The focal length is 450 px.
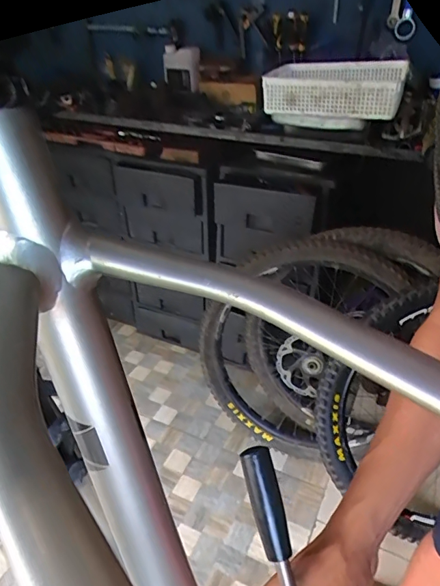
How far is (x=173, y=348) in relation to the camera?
1691 mm

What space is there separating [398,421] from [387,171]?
1.09 metres

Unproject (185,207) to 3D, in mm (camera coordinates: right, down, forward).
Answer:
(-107, -267, 1386)

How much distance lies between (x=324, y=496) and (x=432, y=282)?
2.119ft

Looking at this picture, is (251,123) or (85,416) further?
(251,123)

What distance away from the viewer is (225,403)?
135.4 centimetres

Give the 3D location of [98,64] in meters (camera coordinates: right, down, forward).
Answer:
(-0.407, -0.767, 1.496)

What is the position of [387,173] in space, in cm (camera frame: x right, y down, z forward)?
(50.4, -36.0, 133.8)

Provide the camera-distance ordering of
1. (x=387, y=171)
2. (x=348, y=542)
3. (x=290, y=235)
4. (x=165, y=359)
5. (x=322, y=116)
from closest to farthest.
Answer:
1. (x=348, y=542)
2. (x=322, y=116)
3. (x=290, y=235)
4. (x=387, y=171)
5. (x=165, y=359)

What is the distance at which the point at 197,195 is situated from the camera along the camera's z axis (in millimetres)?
1348

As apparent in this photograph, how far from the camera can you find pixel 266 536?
0.37m

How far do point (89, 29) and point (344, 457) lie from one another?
61.81 inches

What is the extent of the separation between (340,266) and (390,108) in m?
0.37

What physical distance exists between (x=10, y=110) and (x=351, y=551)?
39.8 centimetres

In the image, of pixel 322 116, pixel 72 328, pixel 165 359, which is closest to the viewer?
pixel 72 328

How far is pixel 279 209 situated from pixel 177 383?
0.72 m

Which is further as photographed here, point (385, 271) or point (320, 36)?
point (320, 36)

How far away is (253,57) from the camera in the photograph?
146.9cm

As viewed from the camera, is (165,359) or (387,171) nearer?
(387,171)

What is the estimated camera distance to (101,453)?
0.23 meters

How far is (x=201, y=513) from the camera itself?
1207 mm

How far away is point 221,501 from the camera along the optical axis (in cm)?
125.1

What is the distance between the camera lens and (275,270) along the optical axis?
117.3 cm
